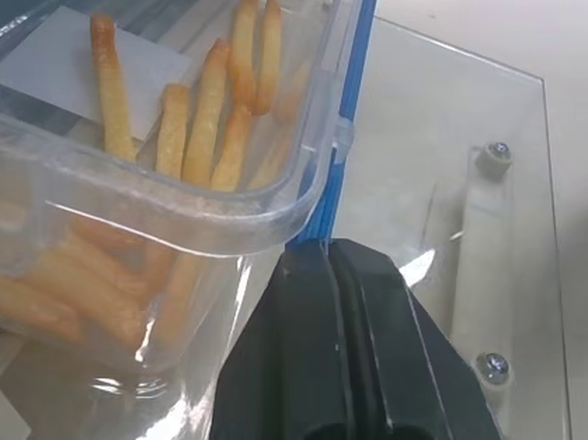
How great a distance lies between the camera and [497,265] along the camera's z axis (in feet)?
0.719

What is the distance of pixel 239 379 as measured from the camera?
0.067m

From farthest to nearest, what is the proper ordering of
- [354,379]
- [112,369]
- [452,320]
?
[452,320]
[112,369]
[354,379]

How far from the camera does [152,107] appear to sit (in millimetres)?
181

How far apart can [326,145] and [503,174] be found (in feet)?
0.603

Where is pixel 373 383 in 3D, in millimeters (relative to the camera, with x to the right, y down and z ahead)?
(9, 18, 61)

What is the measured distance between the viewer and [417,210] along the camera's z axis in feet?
0.737

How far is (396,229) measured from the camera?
216 mm

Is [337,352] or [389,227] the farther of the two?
[389,227]

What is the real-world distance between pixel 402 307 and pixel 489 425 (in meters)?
0.018

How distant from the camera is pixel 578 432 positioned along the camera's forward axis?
0.182 metres

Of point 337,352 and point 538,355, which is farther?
point 538,355

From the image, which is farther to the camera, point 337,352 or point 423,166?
point 423,166

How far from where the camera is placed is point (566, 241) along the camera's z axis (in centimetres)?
23.9

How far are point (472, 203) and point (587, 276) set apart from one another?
56 millimetres

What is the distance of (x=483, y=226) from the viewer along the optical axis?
230mm

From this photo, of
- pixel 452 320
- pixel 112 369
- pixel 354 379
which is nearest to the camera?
pixel 354 379

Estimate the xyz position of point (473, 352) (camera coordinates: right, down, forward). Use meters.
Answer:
(0.062, 0.046, 0.189)

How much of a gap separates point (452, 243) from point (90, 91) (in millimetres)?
144

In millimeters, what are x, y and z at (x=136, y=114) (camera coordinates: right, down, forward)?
(-50, -34, 175)

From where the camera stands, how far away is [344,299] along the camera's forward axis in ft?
0.239

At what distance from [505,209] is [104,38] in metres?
0.176

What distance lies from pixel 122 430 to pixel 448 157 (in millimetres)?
179
